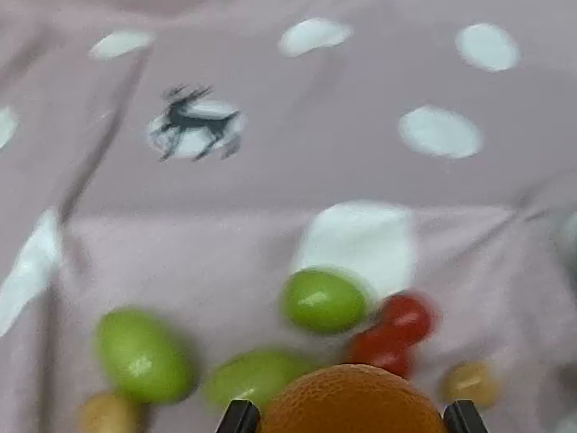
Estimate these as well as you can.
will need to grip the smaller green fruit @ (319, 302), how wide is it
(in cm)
It measures about 4.2 cm.

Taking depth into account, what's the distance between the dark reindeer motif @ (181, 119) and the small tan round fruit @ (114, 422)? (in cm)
Estimated: 25.2 cm.

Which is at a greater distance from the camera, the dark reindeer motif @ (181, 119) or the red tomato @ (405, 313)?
The dark reindeer motif is the farther one.

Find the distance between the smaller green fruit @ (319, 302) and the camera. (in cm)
23.9 cm or so.

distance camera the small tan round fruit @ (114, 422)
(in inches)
The camera is 7.2 in from the small tan round fruit @ (114, 422).

